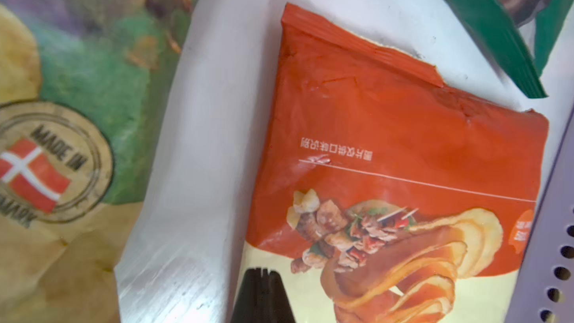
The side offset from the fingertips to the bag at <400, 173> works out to 6.1 centimeters to the right.
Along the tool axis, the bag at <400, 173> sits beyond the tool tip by 3.4 centimeters.
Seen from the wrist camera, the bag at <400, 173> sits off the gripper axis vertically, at 2.2 centimeters up.
